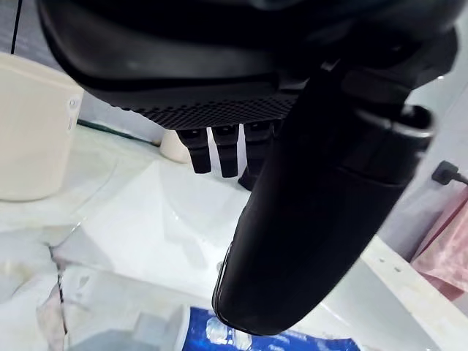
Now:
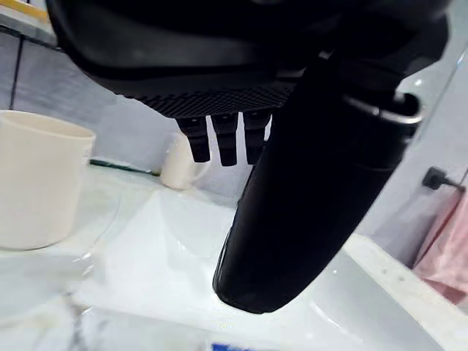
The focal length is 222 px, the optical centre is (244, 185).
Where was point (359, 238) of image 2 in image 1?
hidden
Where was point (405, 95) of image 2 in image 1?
on the gripper
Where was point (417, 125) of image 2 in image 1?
on the gripper
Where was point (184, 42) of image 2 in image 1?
on the gripper
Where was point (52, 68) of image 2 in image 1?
hidden
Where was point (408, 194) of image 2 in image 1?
[415, 186]
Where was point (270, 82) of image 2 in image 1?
on the gripper
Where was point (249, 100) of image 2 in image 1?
on the gripper
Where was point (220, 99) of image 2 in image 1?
on the gripper
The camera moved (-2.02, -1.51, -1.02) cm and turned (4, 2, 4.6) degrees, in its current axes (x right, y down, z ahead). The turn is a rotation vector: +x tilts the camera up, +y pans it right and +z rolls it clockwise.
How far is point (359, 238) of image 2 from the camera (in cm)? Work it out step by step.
Same point in image 1: hidden, so can't triangulate
Depth by eye ≈ 64.5 cm
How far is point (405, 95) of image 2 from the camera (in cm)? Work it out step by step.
Same point in image 1: it moves with the camera, so can't triangulate
Depth by eye ≈ 5.2 cm
